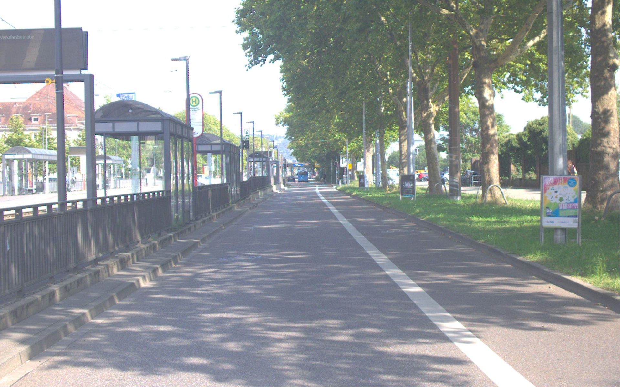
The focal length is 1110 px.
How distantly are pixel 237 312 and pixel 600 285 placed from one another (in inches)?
170

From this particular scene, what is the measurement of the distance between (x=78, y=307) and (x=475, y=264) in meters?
7.04

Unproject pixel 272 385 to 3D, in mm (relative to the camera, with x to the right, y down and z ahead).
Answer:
(-251, 1387, 7858)

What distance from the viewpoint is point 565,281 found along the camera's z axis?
1418 cm

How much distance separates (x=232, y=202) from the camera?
40958 millimetres

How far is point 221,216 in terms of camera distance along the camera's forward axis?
34324 millimetres

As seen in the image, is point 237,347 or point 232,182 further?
point 232,182

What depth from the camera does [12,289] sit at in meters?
10.9

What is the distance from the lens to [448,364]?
8587 millimetres

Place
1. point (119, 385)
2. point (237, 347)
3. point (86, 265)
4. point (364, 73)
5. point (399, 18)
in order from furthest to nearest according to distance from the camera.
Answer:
point (364, 73)
point (399, 18)
point (86, 265)
point (237, 347)
point (119, 385)

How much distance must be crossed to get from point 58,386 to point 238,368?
138cm

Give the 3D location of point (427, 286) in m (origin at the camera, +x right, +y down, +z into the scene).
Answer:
(1.54, 1.24, 14.27)

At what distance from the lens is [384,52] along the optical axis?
5658 cm

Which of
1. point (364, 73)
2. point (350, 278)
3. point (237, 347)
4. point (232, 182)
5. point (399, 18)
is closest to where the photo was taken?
point (237, 347)

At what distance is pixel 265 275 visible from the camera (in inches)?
650

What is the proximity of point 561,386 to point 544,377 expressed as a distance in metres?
0.45

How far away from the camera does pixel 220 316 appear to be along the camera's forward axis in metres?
12.0

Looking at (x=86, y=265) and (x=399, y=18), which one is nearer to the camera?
(x=86, y=265)

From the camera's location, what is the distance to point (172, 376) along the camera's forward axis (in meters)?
8.29

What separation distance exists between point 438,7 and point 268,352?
1371 inches

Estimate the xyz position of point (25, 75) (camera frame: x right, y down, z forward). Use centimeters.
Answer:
(-418, -168, 1638)

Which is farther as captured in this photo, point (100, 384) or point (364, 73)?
point (364, 73)

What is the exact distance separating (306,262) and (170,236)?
447 cm
